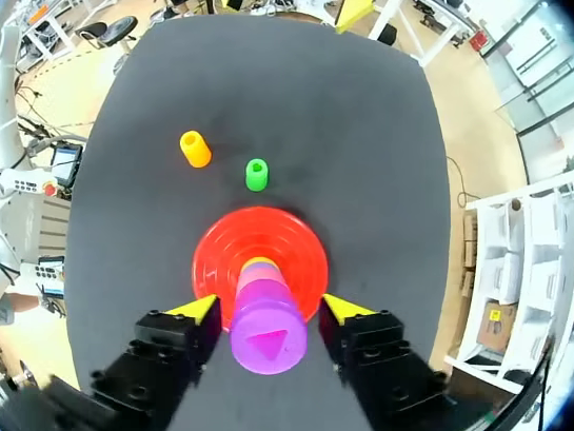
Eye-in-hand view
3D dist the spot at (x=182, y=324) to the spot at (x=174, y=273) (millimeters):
225
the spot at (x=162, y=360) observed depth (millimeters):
58
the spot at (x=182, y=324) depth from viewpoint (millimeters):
74
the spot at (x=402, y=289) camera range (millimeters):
308
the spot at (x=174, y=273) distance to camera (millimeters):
267
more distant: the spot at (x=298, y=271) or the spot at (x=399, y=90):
spot at (x=399, y=90)
